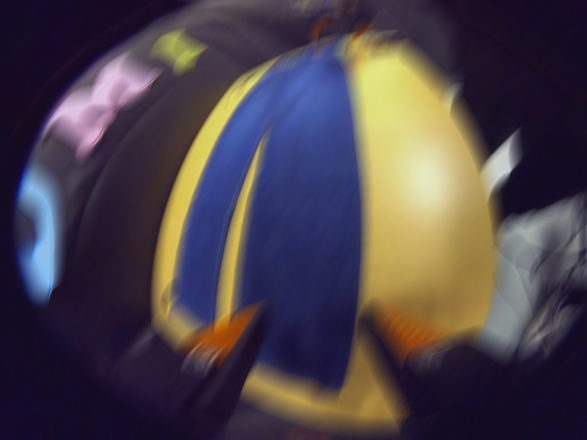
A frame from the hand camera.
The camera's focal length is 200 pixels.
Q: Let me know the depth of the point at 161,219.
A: 50.7 centimetres.
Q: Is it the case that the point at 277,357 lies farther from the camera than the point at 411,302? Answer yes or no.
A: Yes.
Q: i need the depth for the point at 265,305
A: 22.6 centimetres.
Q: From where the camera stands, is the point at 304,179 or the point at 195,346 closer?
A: The point at 195,346.
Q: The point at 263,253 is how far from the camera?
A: 25.3 centimetres.
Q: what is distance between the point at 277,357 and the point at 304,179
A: 27.1 centimetres.
